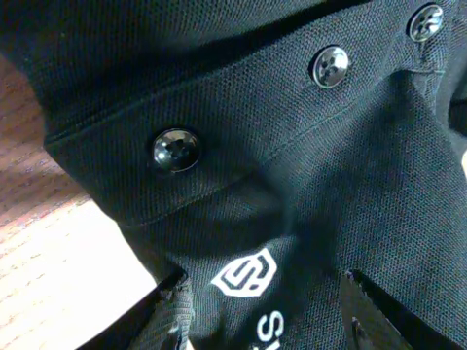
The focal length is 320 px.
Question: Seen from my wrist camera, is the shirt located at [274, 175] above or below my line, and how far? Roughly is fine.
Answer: up by 3 centimetres

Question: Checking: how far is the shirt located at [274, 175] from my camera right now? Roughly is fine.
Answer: 9 centimetres

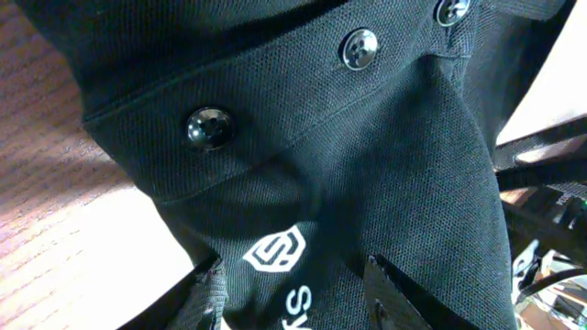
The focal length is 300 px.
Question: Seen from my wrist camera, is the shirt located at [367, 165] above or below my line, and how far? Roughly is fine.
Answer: up by 3 centimetres

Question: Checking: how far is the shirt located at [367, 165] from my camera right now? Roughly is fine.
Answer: 10 centimetres

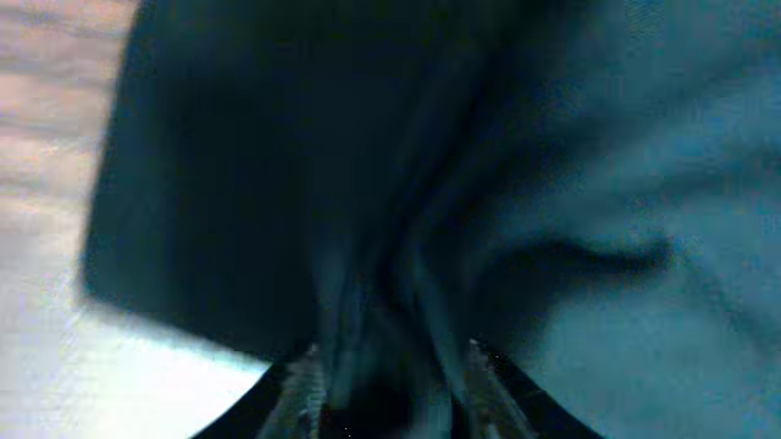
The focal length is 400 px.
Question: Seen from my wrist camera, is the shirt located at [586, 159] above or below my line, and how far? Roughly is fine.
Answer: up by 4 centimetres

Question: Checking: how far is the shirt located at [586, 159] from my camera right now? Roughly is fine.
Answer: 11 centimetres

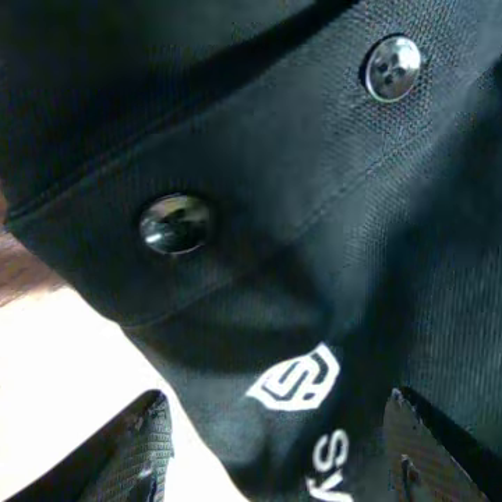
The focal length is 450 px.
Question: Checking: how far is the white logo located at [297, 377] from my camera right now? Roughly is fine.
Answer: 10 centimetres

